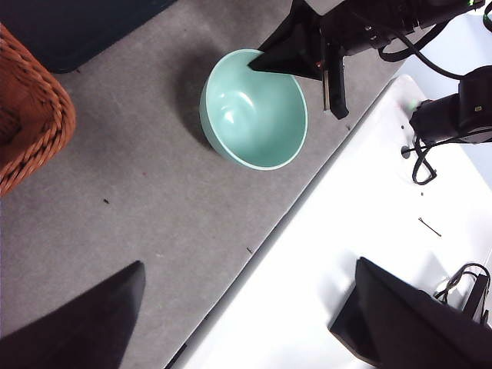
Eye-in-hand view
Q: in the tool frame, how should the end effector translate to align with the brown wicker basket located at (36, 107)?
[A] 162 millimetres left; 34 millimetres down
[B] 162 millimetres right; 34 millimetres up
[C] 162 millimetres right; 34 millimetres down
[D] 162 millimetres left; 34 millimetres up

[D]

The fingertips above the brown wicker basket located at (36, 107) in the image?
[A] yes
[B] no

[B]

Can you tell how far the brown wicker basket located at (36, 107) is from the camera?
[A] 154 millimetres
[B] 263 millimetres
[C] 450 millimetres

[B]

